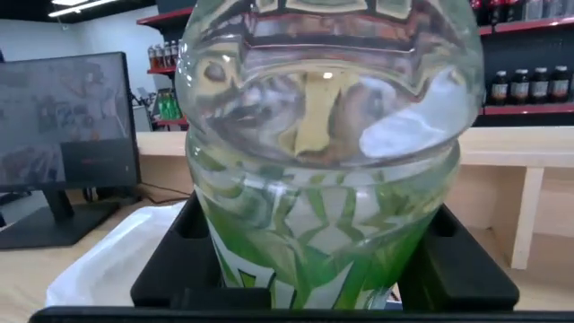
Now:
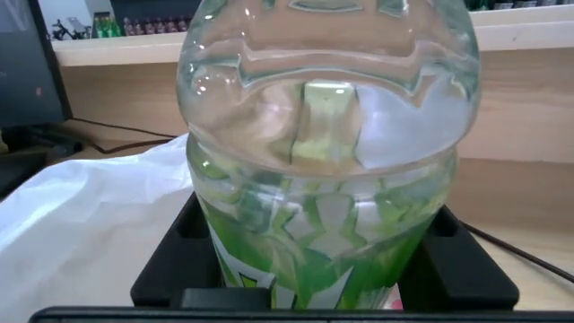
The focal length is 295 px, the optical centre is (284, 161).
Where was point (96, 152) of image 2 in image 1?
[149, 203]
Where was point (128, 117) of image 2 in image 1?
[172, 180]
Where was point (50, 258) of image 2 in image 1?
[135, 243]
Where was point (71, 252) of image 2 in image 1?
[141, 243]
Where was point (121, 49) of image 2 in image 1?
[171, 148]
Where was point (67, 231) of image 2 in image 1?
[142, 234]
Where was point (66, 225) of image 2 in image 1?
[142, 231]
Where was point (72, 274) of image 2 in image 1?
[140, 253]
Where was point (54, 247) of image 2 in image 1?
[137, 239]
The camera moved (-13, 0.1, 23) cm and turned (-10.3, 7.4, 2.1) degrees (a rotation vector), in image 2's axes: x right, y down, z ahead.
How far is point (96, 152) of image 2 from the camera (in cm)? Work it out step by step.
Same point in image 1: (149, 203)
Lens distortion: small
Corrected for the turn = (149, 203) rotated by (10.3, -7.4, -2.1) degrees = (102, 157)
Shift in x = 102 − 96 = 6 px, too small to triangulate
Depth by eye ≈ 49.8 cm
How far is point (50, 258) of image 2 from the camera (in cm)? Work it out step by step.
Same point in image 1: (135, 243)
Lens distortion: small
Corrected for the turn = (135, 243) rotated by (10.3, -7.4, -2.1) degrees = (92, 198)
Shift in y = 198 − 258 = -60 px
Pixels from centre = 198 − 161 = 37 px
Depth = (focal length × move down − pixels from centre × move ahead) ÷ shift = (295 × 0.1 − 37 × 23) ÷ (-60) = (29.5 − 851) ÷ (-60) = -821.5 ÷ (-60) = 13.7 cm
